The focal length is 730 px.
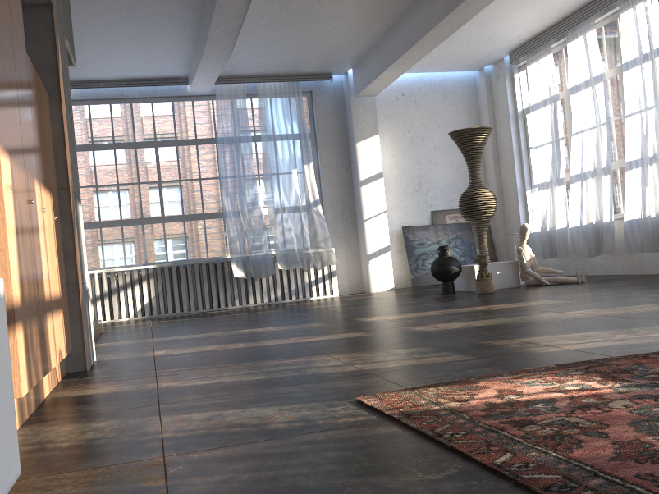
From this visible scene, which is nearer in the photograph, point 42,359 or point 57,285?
point 42,359

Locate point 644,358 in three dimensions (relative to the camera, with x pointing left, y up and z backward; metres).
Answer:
(-1.47, -0.52, -3.37)

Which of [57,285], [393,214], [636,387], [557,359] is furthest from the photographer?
[393,214]

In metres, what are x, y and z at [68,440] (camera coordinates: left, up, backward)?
(1.06, -0.78, -2.96)

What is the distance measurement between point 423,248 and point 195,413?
10.4 meters

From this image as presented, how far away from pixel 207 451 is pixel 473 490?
1.05 m

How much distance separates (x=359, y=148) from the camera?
12973mm

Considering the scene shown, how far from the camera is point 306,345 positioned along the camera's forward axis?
5.50 meters

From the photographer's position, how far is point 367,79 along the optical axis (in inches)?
476

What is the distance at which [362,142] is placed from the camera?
1299 centimetres

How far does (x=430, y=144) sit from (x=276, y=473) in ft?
39.5

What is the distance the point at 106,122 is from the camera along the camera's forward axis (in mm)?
12279

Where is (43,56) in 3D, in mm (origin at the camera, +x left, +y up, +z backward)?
(2101, 1403, -5386)

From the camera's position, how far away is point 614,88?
10.5m

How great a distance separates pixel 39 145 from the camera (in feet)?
15.0

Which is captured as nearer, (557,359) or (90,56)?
(557,359)

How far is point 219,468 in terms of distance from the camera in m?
2.29

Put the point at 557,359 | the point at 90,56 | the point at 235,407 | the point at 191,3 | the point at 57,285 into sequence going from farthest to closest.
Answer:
the point at 90,56
the point at 191,3
the point at 57,285
the point at 557,359
the point at 235,407

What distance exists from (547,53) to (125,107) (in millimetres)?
7058

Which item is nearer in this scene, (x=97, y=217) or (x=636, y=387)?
(x=636, y=387)

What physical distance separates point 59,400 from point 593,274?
9138 millimetres

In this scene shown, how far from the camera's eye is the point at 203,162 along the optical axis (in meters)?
12.6

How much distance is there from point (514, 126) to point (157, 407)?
10872 mm
